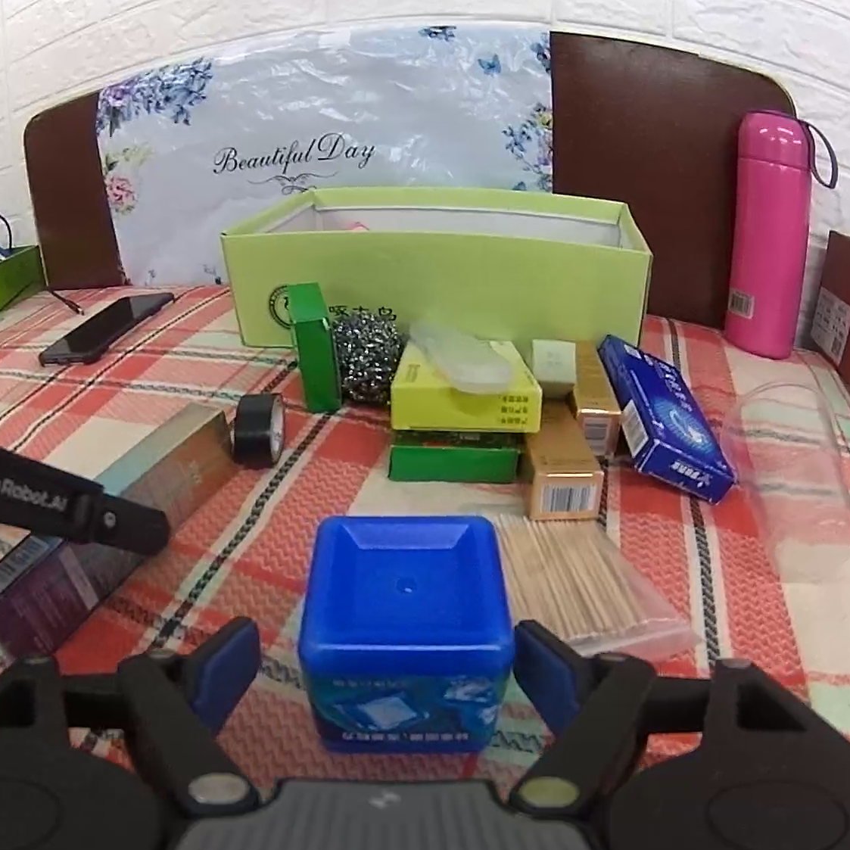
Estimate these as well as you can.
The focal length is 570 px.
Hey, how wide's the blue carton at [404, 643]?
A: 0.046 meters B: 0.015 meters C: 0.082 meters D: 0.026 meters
A: 0.046 meters
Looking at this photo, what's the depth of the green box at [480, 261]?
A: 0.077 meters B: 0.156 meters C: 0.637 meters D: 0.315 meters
D: 0.315 meters
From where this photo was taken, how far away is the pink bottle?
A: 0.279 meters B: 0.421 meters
A: 0.279 meters
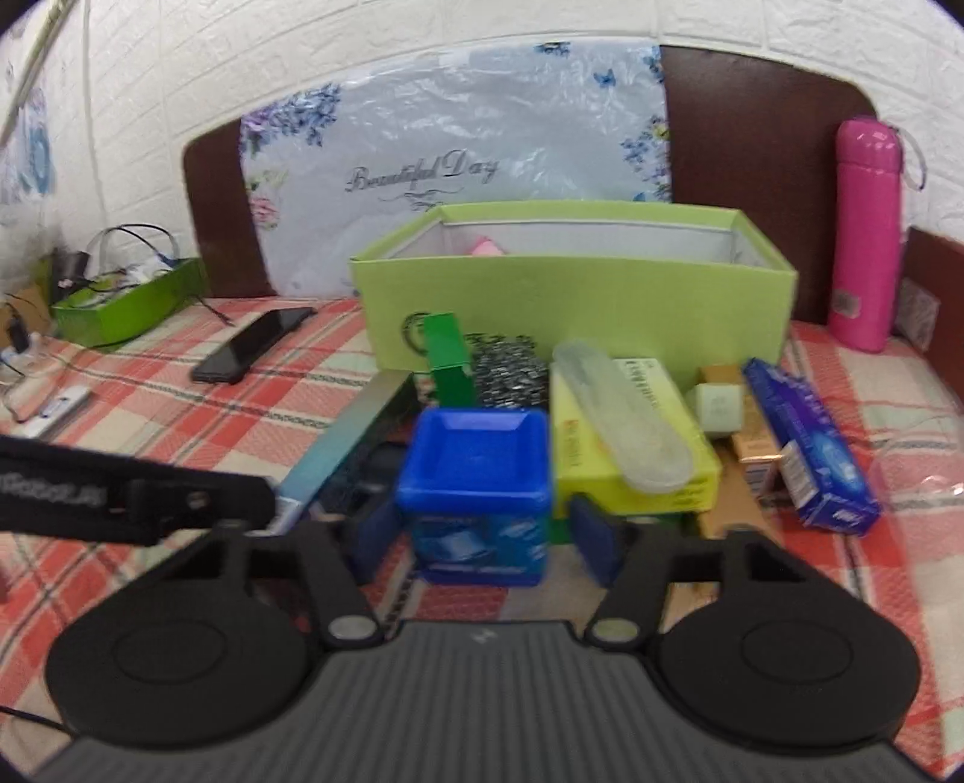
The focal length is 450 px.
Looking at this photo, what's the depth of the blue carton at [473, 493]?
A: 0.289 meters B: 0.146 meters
B: 0.146 meters
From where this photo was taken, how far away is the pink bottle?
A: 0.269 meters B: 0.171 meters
A: 0.269 meters
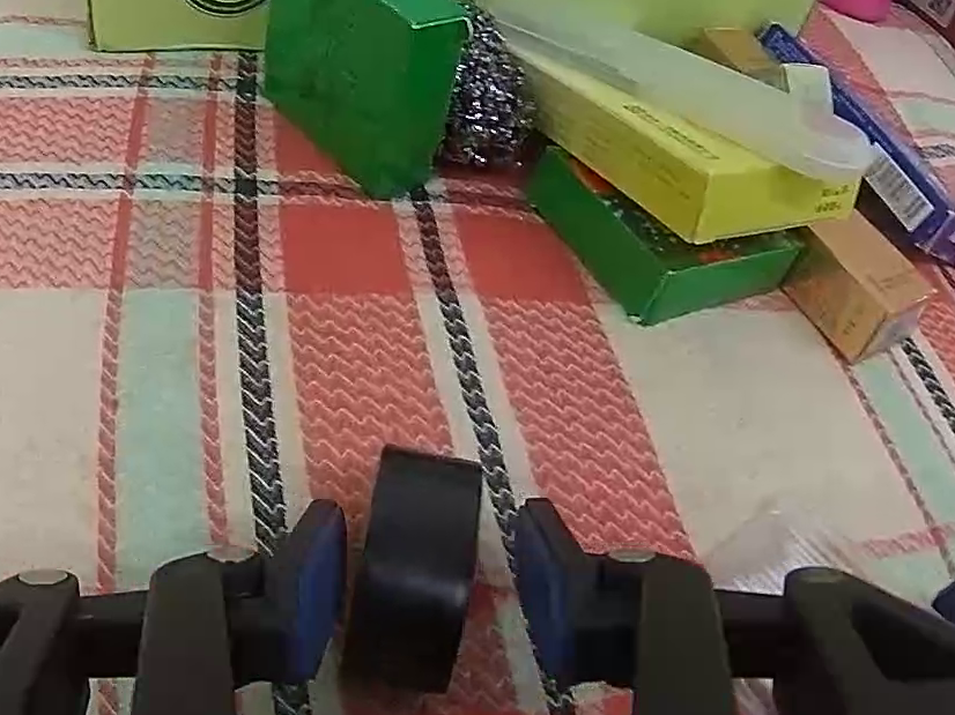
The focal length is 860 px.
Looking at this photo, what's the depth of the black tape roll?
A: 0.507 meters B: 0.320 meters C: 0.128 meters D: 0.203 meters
C: 0.128 meters
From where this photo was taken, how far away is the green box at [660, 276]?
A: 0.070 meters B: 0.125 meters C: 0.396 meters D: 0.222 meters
D: 0.222 meters
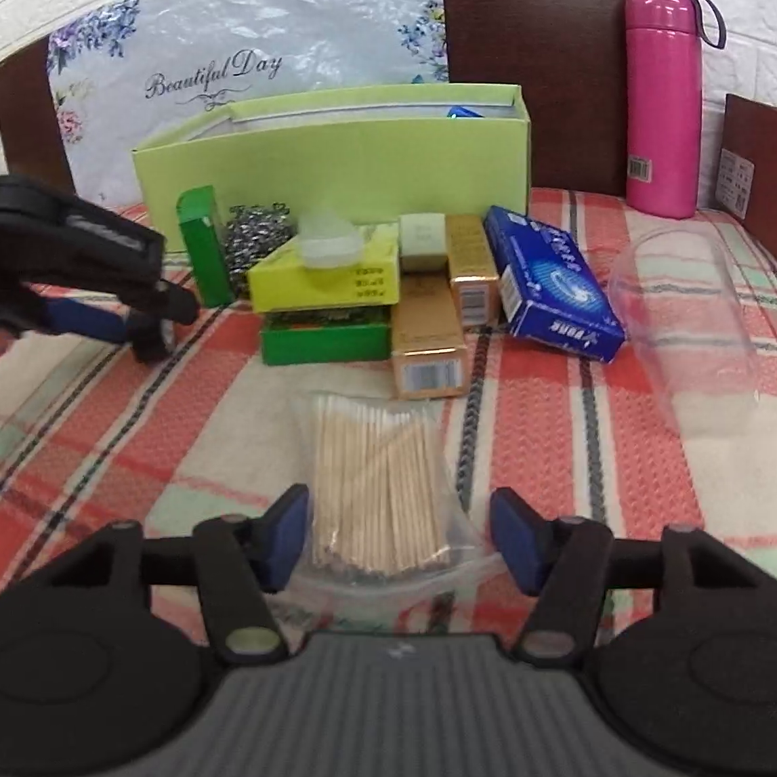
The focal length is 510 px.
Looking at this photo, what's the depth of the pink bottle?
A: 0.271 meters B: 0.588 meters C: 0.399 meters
A: 0.271 meters
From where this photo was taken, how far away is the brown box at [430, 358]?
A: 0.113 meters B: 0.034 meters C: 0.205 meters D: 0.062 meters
C: 0.205 meters
